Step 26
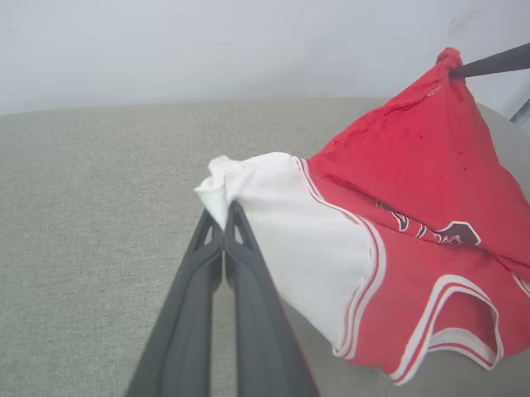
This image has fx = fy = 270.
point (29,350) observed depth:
19.7 cm
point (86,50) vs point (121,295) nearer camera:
point (121,295)
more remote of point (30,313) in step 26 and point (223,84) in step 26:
point (223,84) in step 26
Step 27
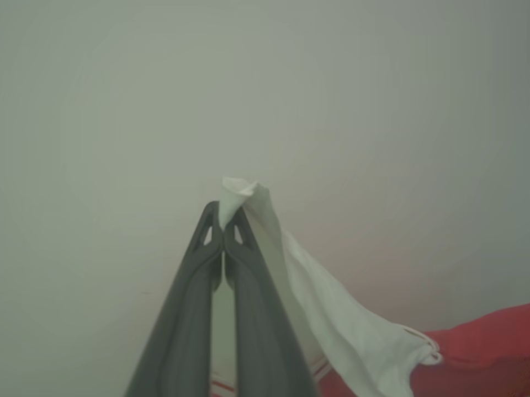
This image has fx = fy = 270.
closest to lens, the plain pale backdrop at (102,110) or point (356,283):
the plain pale backdrop at (102,110)
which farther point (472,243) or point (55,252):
point (472,243)
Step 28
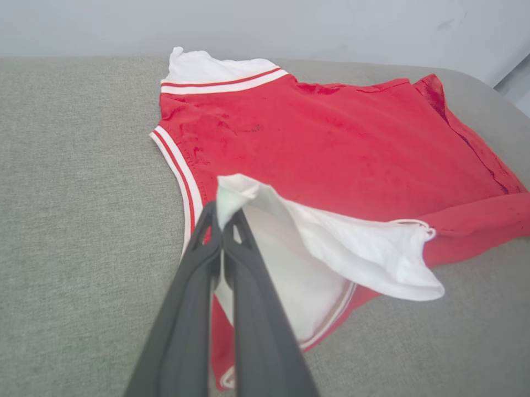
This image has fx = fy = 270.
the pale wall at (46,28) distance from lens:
39.7 cm
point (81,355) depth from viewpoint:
14.5 cm
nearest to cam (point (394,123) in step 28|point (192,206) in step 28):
point (192,206) in step 28
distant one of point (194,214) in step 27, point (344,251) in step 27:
point (344,251) in step 27
